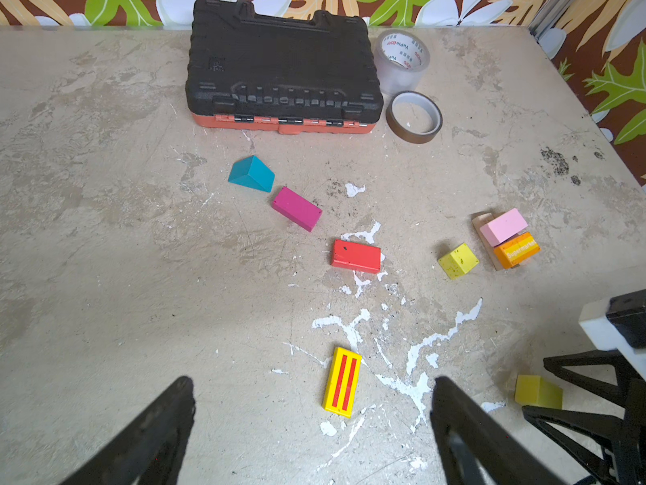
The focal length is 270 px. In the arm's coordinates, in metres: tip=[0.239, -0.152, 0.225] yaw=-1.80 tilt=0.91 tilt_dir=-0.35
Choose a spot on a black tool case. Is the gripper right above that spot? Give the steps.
Black tool case: at (286, 69)
Going straight down, the gripper lands at: (278, 381)
Gap right in the picture ≈ -0.010 m (as if seen from straight overhead; perspective puts the point's pixel right of the landing spot)
Gap up in the picture ≈ 0.358 m
Picture right, in the arm's axes = (cos(yaw), sin(yaw)) = (cos(-1.80), sin(-1.80)) = (-0.227, -0.974)
Picture up, in the arm's axes = (-sin(yaw), cos(yaw)) = (0.974, -0.227)
Move = gap right × picture right + gap up × picture up = -0.010 × (-0.227, -0.974) + 0.358 × (0.974, -0.227) = (0.351, -0.072) m
Goal = tip + move = (0.239, -0.152) + (0.351, -0.072) = (0.590, -0.224) m
Distance to move = √(0.351² + (-0.072)²) = 0.358 m
Lined up (within 0.02 m)? 0.358 ≥ 0.02, so no
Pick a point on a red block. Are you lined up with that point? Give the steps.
Red block: at (356, 256)
Going straight down, the gripper lands at: (278, 381)
Gap right in the picture ≈ 0.089 m
Gap up in the picture ≈ 0.130 m
Picture right, in the arm's axes = (cos(yaw), sin(yaw)) = (cos(-1.80), sin(-1.80)) = (-0.227, -0.974)
Picture up, in the arm's axes = (-sin(yaw), cos(yaw)) = (0.974, -0.227)
Move = gap right × picture right + gap up × picture up = 0.089 × (-0.227, -0.974) + 0.130 × (0.974, -0.227) = (0.106, -0.116) m
Goal = tip + move = (0.239, -0.152) + (0.106, -0.116) = (0.345, -0.268) m
Distance to move = √(0.106² + (-0.116)²) = 0.157 m
Lined up (within 0.02 m)? 0.157 ≥ 0.02, so no
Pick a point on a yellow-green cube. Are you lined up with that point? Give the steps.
Yellow-green cube: at (458, 261)
Going straight down, the gripper lands at: (278, 381)
Gap right in the picture ≈ 0.216 m
Gap up in the picture ≈ 0.124 m
Picture right, in the arm's axes = (cos(yaw), sin(yaw)) = (cos(-1.80), sin(-1.80)) = (-0.227, -0.974)
Picture up, in the arm's axes = (-sin(yaw), cos(yaw)) = (0.974, -0.227)
Move = gap right × picture right + gap up × picture up = 0.216 × (-0.227, -0.974) + 0.124 × (0.974, -0.227) = (0.072, -0.239) m
Goal = tip + move = (0.239, -0.152) + (0.072, -0.239) = (0.311, -0.391) m
Distance to move = √(0.072² + (-0.239)²) = 0.250 m
Lined up (within 0.02 m)? 0.250 ≥ 0.02, so no
